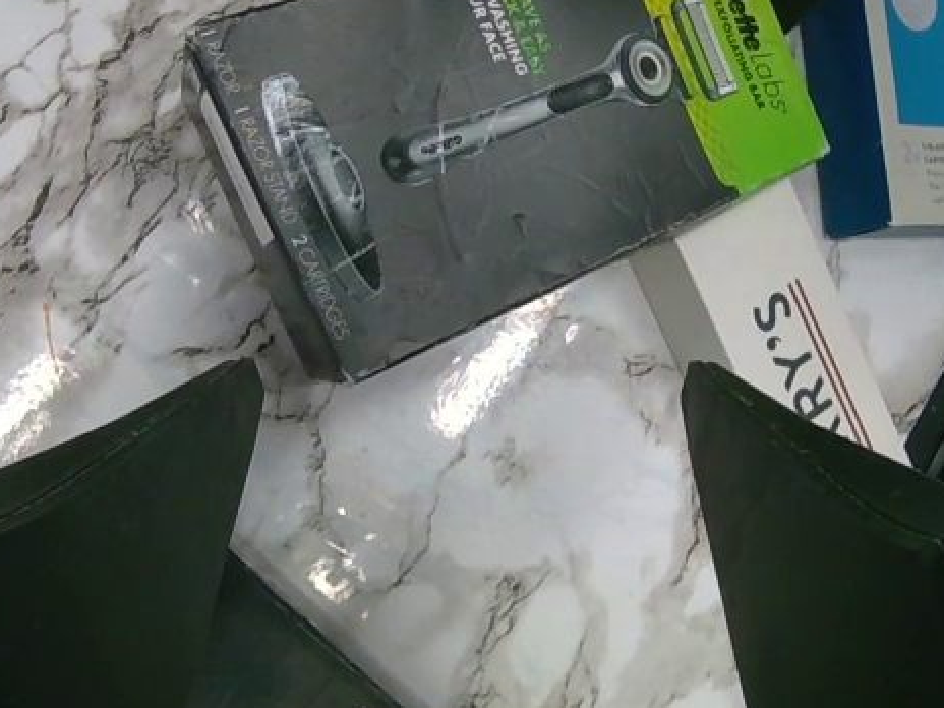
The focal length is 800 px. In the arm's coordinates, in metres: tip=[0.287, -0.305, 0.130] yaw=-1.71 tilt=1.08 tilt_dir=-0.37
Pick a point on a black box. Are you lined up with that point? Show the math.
Black box: at (479, 149)
Going straight down, the gripper lands at: (348, 393)
Gap right in the image ≈ 0.022 m
Gap up in the image ≈ 0.065 m
Image right, in the arm's axes = (cos(yaw), sin(yaw)) = (cos(-1.71), sin(-1.71)) = (-0.139, -0.990)
Image up, in the arm's axes = (-sin(yaw), cos(yaw)) = (0.990, -0.139)
Move = gap right · image right + gap up · image up = 0.022 · (-0.139, -0.990) + 0.065 · (0.990, -0.139) = (0.061, -0.031) m
New position = tip + move = (0.287, -0.305) + (0.061, -0.031) = (0.348, -0.336) m
Distance to move = √(0.061² + (-0.031)²) = 0.068 m
Lined up (within 0.02 m)? 0.068 ≥ 0.02, so no
